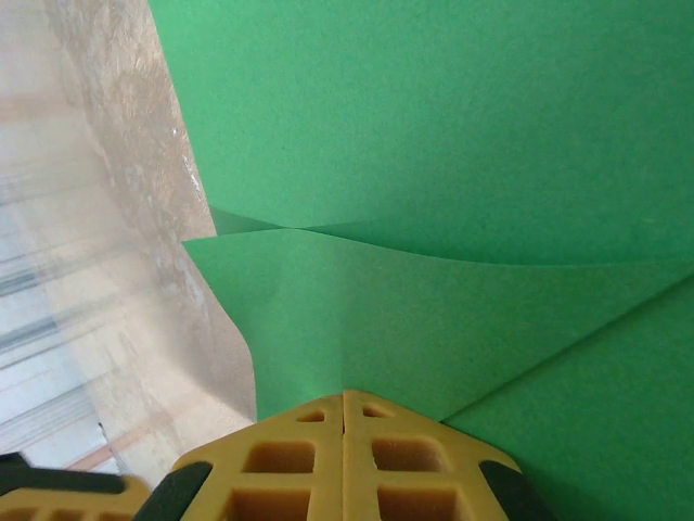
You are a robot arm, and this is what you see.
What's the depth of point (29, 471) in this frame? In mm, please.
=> 112 millimeters
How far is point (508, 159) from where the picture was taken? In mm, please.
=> 49 millimeters
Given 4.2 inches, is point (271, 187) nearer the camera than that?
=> Yes
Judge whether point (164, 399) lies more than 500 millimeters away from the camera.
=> No
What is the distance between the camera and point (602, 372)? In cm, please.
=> 5.0 centimeters
